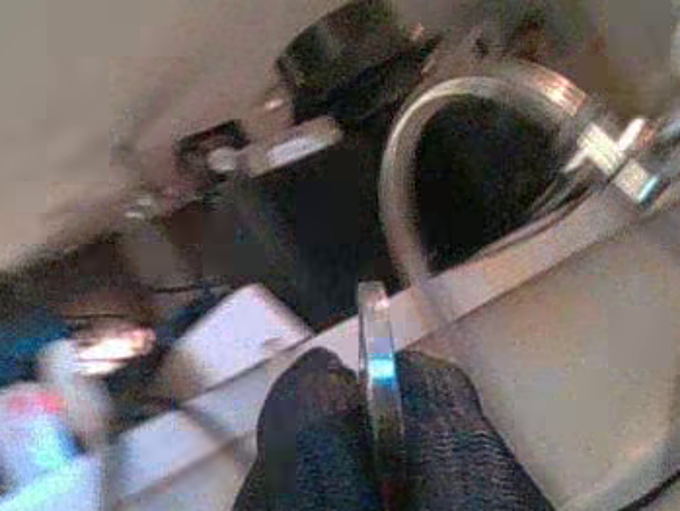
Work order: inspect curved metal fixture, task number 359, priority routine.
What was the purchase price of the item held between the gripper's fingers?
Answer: The photo cannot show its price.
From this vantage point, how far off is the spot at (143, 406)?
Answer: 0.489 m
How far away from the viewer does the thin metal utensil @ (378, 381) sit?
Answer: 0.077 m
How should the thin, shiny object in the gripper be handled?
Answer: Grip it steadily and move it slowly.
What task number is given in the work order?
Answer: Task number 359.
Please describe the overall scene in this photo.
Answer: The photo is blurred and tilted, with two dark, ridged gripper fingers at the bottom holding a thin, shiny strip-like object. Behind them is a pale edge running diagonally, with a curved, shiny tube-like form at the upper right. Various dark and light objects lie beyond the edge on the left, and they are too blurred to identify with certainty.
